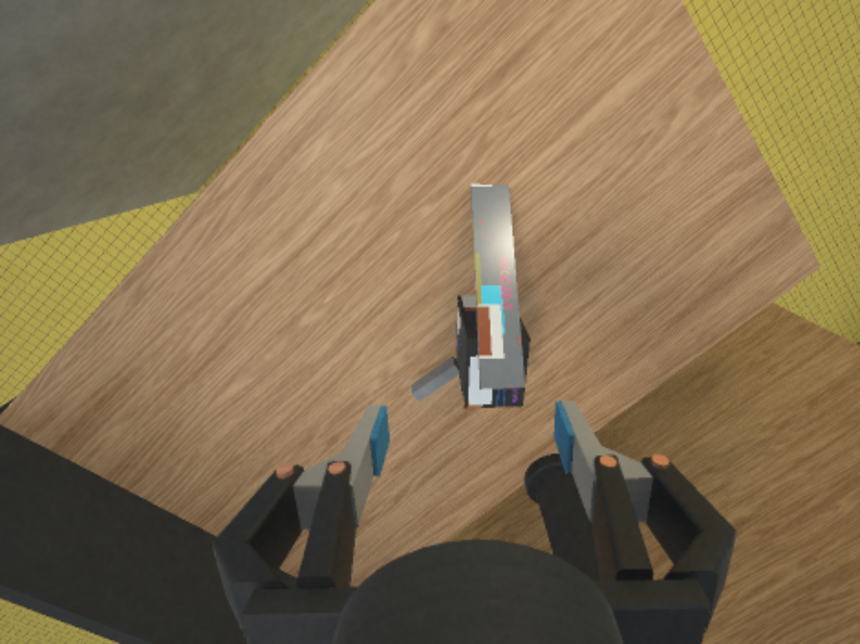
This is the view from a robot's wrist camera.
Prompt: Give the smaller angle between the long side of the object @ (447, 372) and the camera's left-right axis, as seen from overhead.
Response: approx. 38 deg

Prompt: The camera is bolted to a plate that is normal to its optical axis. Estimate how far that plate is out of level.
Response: approx. 26 deg

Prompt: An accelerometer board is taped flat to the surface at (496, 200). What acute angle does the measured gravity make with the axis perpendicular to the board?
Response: approx. 41 deg

